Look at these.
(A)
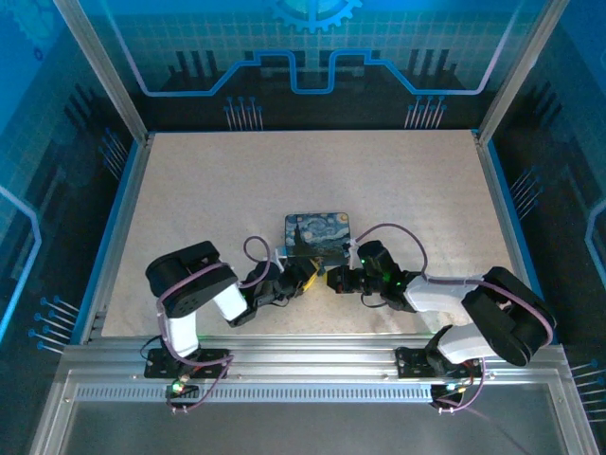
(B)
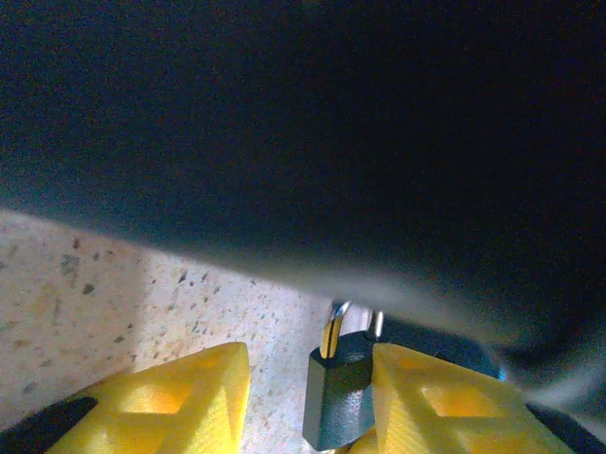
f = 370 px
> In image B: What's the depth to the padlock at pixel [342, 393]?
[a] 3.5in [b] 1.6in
a
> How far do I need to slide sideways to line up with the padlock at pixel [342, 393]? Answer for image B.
Right 0.3in.
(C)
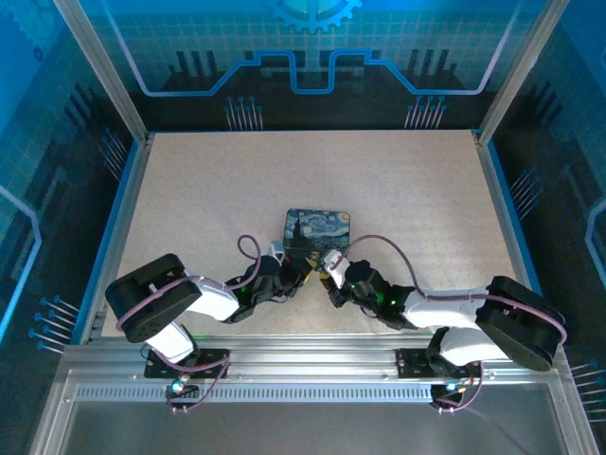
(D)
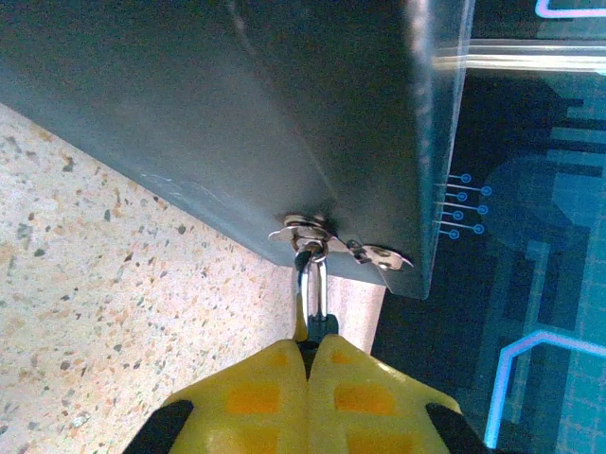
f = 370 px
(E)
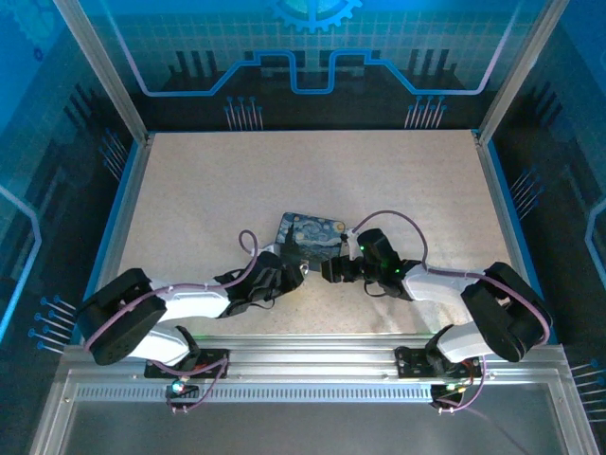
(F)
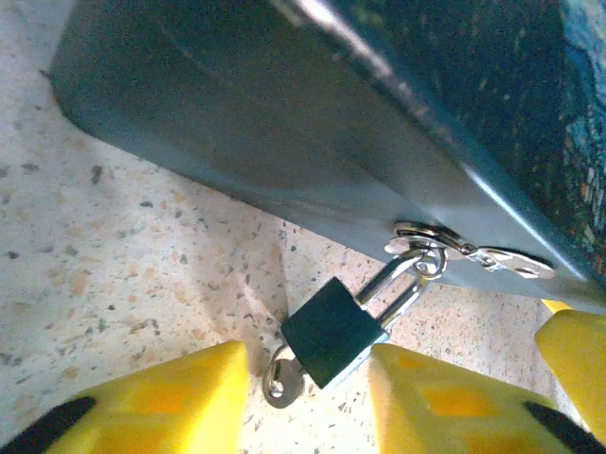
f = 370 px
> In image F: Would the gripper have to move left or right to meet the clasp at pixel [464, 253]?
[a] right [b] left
a
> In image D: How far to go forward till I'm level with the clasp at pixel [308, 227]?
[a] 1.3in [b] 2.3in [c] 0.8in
c
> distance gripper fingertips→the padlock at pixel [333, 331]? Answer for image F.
0.4in.
